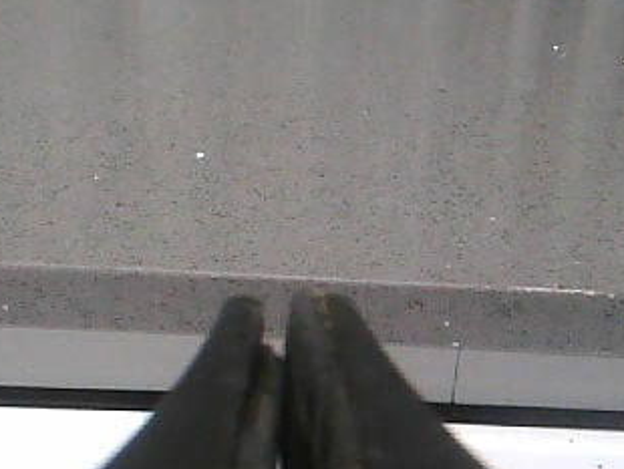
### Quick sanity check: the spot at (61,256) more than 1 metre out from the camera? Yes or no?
no

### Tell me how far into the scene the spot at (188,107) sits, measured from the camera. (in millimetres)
around 755 millimetres

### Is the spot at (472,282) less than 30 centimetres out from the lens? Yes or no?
no

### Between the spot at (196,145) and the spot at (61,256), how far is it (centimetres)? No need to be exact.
around 17 centimetres

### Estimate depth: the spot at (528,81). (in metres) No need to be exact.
around 0.84 metres

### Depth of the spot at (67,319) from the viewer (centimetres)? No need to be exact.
around 56 centimetres

